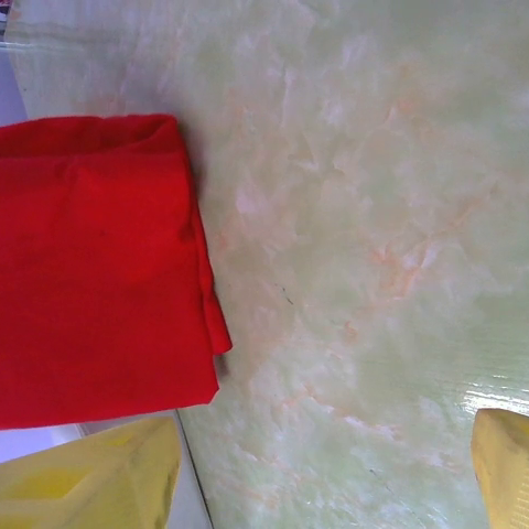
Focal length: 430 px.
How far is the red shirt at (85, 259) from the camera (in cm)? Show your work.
Physical size ≈ 20.8 cm
Edges: (74, 116), (99, 420)
Size in pixels = sqrt((99 - 74)^2 + (420 - 116)^2) = 305 px
Depth = focal length * physical size / size in pixels = 430 * 20.8 / 305 = 29.3 cm
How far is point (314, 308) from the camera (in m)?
0.248
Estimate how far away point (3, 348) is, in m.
0.263
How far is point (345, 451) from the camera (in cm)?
26.2
